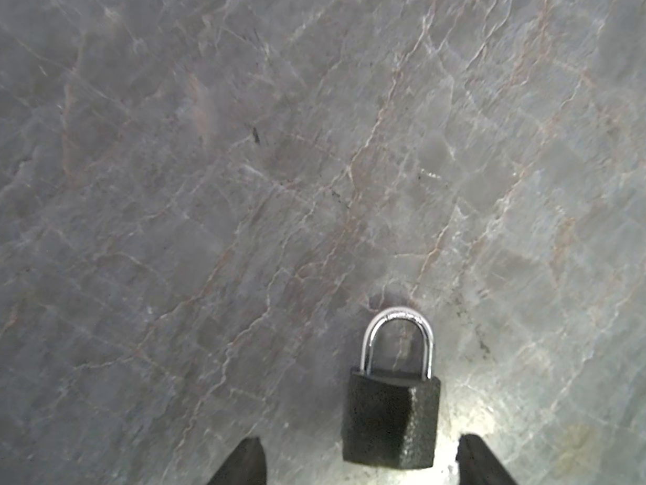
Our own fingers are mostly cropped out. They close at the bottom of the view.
the padlock at 392,416 horizontal side vs hand: Right
